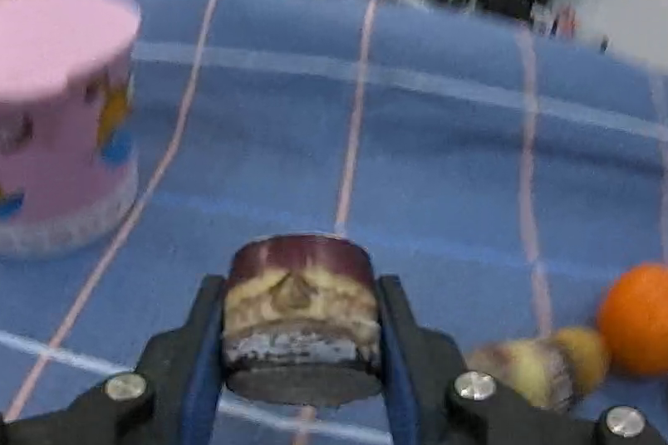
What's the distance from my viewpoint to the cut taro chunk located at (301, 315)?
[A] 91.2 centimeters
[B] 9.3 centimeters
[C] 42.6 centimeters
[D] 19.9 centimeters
B
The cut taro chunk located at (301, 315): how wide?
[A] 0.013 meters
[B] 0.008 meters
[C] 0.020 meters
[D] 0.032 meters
D
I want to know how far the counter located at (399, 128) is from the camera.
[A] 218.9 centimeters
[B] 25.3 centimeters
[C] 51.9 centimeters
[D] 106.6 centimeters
B
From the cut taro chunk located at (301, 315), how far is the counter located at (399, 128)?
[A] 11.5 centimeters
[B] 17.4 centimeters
B
